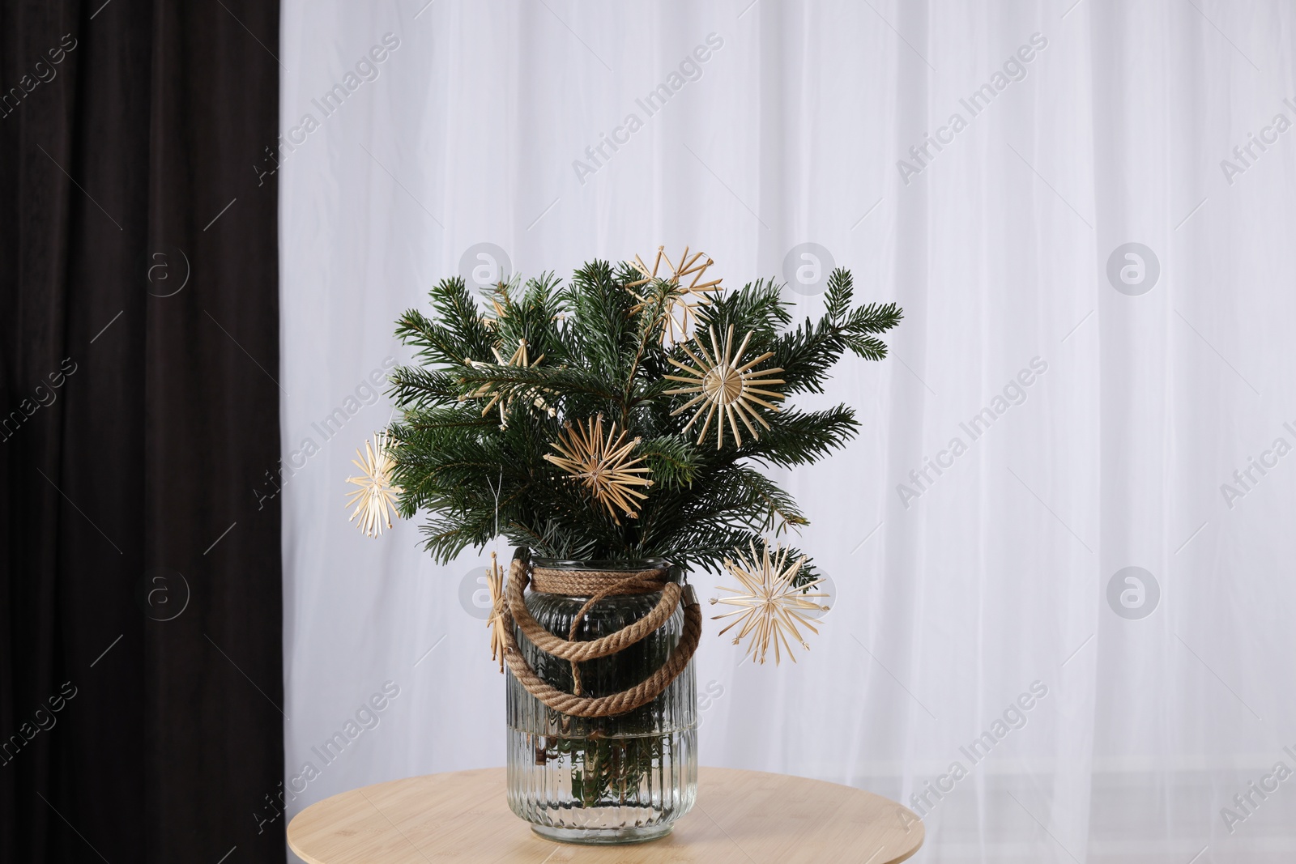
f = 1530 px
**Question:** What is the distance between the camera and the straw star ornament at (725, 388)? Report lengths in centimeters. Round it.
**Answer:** 119 cm.

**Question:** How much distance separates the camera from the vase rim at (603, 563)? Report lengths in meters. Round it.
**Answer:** 1.24 m.

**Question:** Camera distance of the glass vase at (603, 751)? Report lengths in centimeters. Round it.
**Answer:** 123 cm.

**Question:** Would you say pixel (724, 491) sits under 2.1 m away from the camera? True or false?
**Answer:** True.

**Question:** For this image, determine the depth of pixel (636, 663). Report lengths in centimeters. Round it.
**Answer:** 123 cm.

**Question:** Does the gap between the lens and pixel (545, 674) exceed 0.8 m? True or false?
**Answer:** True.

